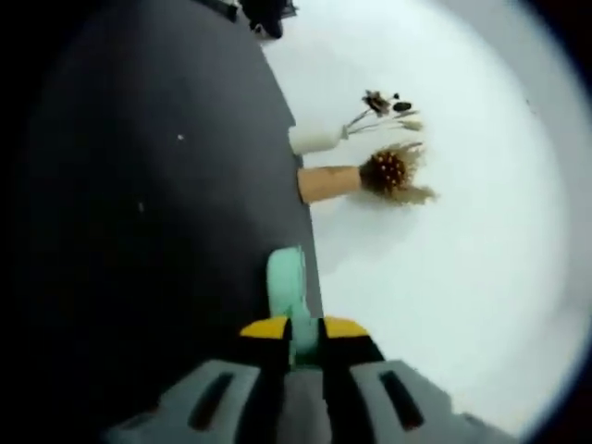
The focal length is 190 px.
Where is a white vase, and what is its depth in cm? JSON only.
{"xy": [309, 138], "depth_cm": 41.6}
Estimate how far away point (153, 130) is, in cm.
6.3
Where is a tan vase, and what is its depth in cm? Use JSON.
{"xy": [326, 182], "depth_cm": 42.4}
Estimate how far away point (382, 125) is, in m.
0.388
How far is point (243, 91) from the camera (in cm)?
17.6
